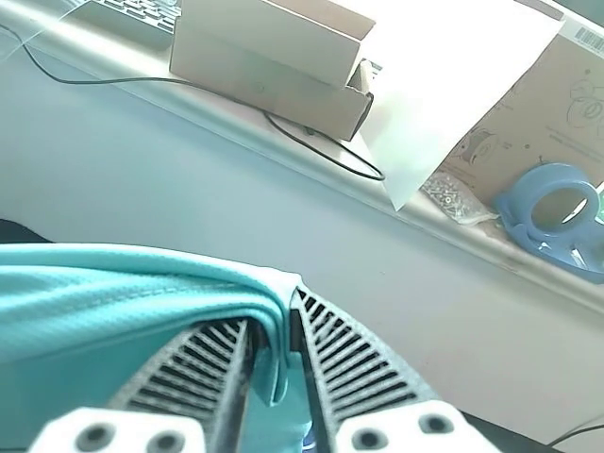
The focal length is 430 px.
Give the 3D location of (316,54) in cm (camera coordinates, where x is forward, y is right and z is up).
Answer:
(43.4, 2.0, 16.7)

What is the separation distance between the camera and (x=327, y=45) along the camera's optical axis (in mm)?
428

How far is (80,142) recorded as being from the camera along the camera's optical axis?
50.9 cm

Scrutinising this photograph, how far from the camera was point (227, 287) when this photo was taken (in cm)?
12.6

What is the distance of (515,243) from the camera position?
0.459m

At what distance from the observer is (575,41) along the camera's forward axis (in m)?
0.401

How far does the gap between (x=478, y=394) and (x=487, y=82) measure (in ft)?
1.354

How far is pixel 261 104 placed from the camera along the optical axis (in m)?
0.471

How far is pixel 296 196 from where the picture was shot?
48.8 centimetres

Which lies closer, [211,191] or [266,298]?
[266,298]

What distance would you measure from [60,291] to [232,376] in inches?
2.30

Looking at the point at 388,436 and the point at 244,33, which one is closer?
the point at 388,436

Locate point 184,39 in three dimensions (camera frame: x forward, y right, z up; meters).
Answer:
(0.443, -0.116, 0.185)

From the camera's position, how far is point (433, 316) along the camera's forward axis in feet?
1.722

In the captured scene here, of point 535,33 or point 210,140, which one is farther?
point 210,140

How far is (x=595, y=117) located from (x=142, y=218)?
0.521m

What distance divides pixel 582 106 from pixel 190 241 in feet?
1.509
